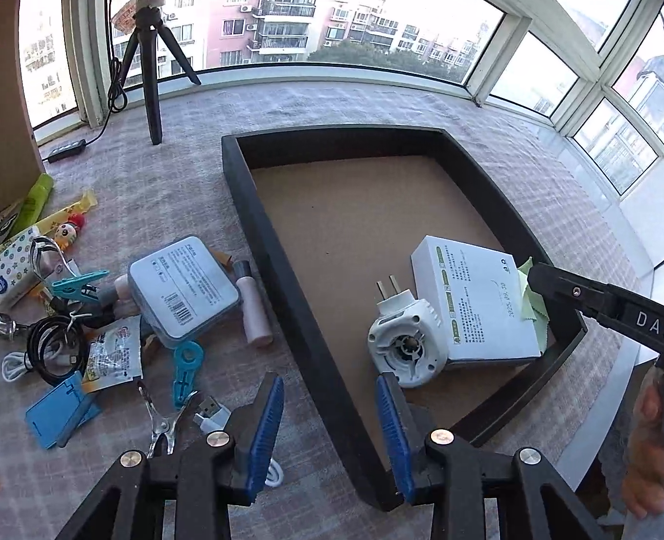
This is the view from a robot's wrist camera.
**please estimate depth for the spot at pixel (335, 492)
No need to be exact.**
17 centimeters.

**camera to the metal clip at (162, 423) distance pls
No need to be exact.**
15 centimeters.

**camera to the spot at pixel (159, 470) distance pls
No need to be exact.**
6 centimeters.

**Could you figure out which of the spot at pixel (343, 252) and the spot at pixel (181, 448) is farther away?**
The spot at pixel (343, 252).

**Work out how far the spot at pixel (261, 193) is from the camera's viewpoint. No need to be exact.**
29 centimeters.

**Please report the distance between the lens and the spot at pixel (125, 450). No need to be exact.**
15 centimeters.

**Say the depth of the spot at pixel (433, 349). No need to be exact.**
19 centimeters.

